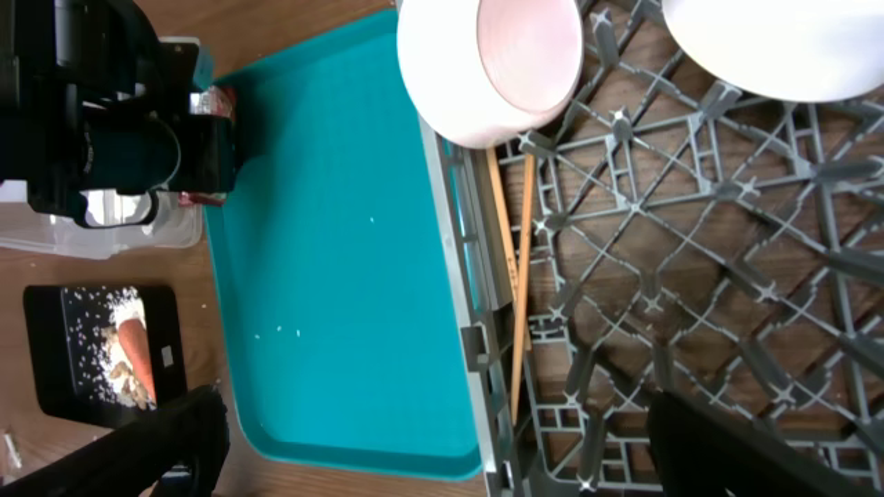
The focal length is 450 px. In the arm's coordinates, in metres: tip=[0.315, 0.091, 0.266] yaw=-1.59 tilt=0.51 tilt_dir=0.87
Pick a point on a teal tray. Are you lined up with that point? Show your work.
Teal tray: pixel (346, 356)
Spot straight below the gripper: (578, 256)
Gap right in the image ~ -0.217 m
Gap up in the image ~ -0.115 m
Image right, in the arm's axes = (cos(yaw), sin(yaw)) = (cos(-1.59), sin(-1.59)) = (-0.019, -1.000)
Image up, in the arm's axes = (-sin(yaw), cos(yaw)) = (1.000, -0.019)
Move = gap right * image right + gap up * image up = -0.217 * (-0.019, -1.000) + (-0.115) * (1.000, -0.019) = (-0.111, 0.219) m
New position = tip + move = (0.315, 0.091) + (-0.111, 0.219) = (0.204, 0.310) m
Distance to move = sqrt((-0.111)**2 + 0.219**2) = 0.246 m
Lined up (within 0.02 m)? 0.246 >= 0.02, so no
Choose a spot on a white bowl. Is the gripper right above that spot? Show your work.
White bowl: pixel (489, 50)
Spot straight below the gripper: (578, 256)
Gap right in the image ~ -0.037 m
Gap up in the image ~ 0.120 m
Image right, in the arm's axes = (cos(yaw), sin(yaw)) = (cos(-1.59), sin(-1.59)) = (-0.019, -1.000)
Image up, in the arm's axes = (-sin(yaw), cos(yaw)) = (1.000, -0.019)
Move = gap right * image right + gap up * image up = -0.037 * (-0.019, -1.000) + 0.120 * (1.000, -0.019) = (0.121, 0.035) m
New position = tip + move = (0.315, 0.091) + (0.121, 0.035) = (0.436, 0.126) m
Distance to move = sqrt(0.121**2 + 0.035**2) = 0.126 m
Lined up (within 0.02 m)? 0.126 >= 0.02, so no
